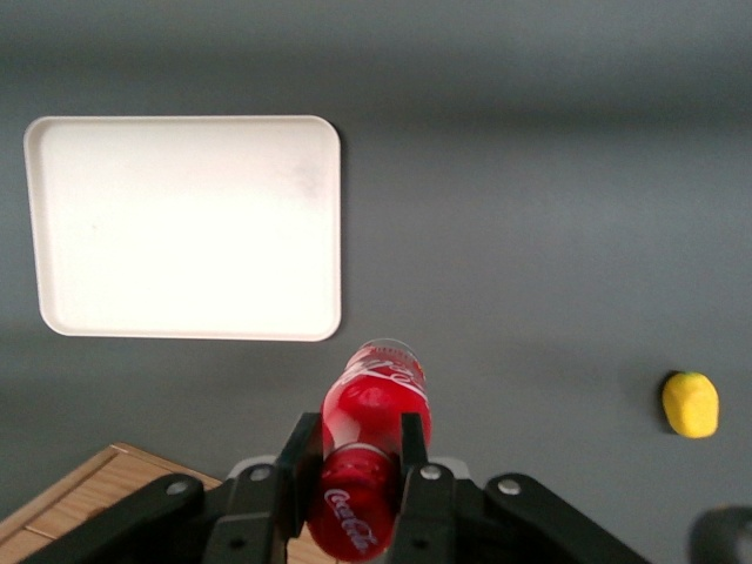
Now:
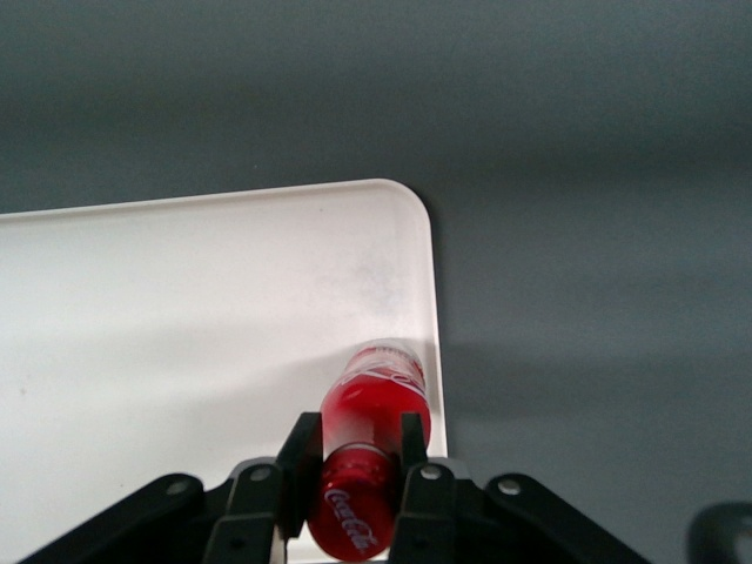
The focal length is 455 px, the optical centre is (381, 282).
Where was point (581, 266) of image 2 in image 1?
[426, 180]
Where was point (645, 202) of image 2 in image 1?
[466, 146]
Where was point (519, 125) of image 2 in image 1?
[398, 93]
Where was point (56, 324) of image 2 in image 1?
[117, 186]
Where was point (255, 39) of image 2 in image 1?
[249, 26]
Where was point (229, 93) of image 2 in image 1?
[231, 57]
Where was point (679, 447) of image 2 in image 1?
[475, 293]
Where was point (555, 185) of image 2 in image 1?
[415, 130]
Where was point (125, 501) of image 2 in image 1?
on the gripper
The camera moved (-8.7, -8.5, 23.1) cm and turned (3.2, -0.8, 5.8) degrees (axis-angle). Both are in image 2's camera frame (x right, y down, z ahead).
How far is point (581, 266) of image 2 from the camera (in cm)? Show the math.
Same point in image 1: (426, 180)
Lens distortion: small
With the camera's turn undone = (426, 180) rotated by (-3.2, 0.8, -5.8) degrees = (423, 202)
Parallax in x = 423 - 581 = -158 px
Pixels from centre = 423 - 381 = 42 px
Depth = (focal length × move right - pixels from centre × move ahead) / parallax = (455 × (-8.7) - 42 × 23.1) / (-158) = (-3958.5 - 970.2) / (-158) = -4928.7 / (-158) = 31.2 cm
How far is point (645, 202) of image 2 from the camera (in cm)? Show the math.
Same point in image 1: (466, 146)
Lens distortion: small
With the camera's turn undone = (466, 146) rotated by (-3.2, 0.8, -5.8) degrees = (458, 165)
Parallax in x = 458 - 645 = -187 px
Pixels from centre = 458 - 381 = 77 px
Depth = (focal length × move right - pixels from centre × move ahead) / parallax = (455 × (-8.7) - 77 × 23.1) / (-187) = (-3958.5 - 1778.7) / (-187) = -5737.2 / (-187) = 30.7 cm
